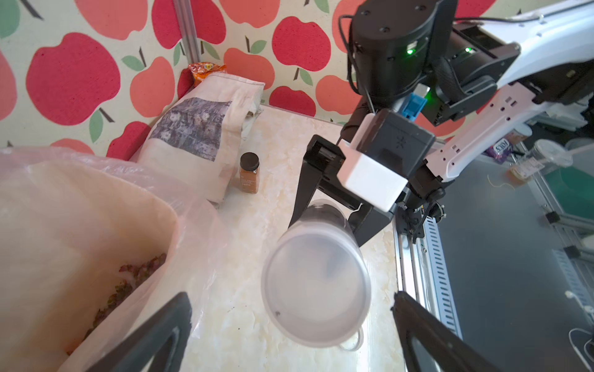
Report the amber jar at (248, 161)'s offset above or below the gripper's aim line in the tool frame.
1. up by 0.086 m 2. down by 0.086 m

2.

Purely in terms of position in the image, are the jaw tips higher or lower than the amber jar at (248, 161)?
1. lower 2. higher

1.

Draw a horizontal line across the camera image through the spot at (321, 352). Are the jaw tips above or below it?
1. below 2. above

2.

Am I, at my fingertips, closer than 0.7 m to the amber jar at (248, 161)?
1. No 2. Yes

2.

